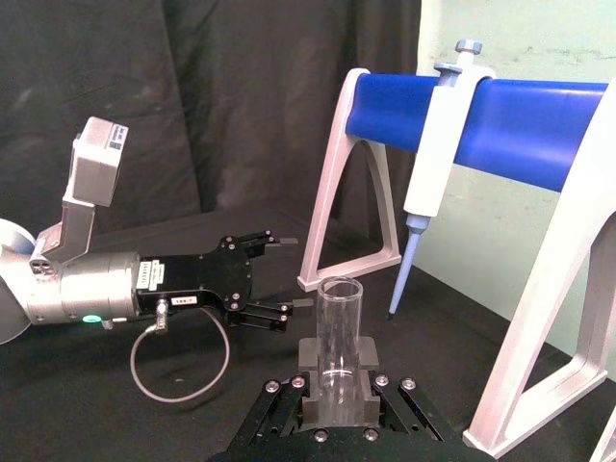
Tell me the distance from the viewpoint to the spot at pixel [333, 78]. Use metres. Maybe 0.765 m.
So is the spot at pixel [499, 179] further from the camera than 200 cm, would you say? Nope.
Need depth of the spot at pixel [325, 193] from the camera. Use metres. Around 0.477 m.
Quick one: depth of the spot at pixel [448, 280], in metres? 0.903 m, roughly.
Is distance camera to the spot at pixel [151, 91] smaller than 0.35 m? Nope.
